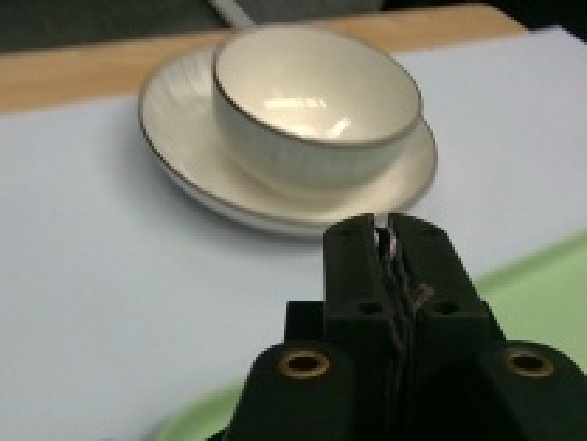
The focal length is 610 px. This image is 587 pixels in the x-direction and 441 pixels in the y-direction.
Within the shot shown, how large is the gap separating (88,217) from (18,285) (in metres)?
0.054

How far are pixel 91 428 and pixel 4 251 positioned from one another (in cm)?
10.6

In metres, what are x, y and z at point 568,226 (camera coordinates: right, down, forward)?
(0.186, 0.004, 0.403)

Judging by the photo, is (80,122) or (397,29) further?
(397,29)

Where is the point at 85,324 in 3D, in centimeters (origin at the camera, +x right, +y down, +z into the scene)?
(-9.4, 4.8, 28.0)

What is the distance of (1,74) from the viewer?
0.436 metres

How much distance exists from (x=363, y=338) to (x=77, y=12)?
185.4cm

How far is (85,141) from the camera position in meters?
0.371

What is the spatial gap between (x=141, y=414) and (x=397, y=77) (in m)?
0.229

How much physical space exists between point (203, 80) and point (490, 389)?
14.47 inches

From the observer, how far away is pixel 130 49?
0.493m

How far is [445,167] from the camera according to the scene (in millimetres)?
423

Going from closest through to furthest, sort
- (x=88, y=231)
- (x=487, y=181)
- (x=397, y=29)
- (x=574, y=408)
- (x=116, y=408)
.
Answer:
(x=574, y=408) < (x=116, y=408) < (x=88, y=231) < (x=487, y=181) < (x=397, y=29)

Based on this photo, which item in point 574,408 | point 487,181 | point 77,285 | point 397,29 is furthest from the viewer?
point 397,29

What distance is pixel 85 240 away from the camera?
31.6 centimetres

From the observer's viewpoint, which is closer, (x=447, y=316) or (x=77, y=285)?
(x=447, y=316)

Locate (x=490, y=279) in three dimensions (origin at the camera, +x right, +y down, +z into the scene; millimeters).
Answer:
(109, 33, 332)

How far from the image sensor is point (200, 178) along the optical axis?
35.2cm

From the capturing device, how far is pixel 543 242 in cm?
38.5

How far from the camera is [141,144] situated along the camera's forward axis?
1.245 ft

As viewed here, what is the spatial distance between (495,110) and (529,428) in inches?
18.58

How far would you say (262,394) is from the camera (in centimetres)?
6.8

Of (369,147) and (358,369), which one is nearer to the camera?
(358,369)
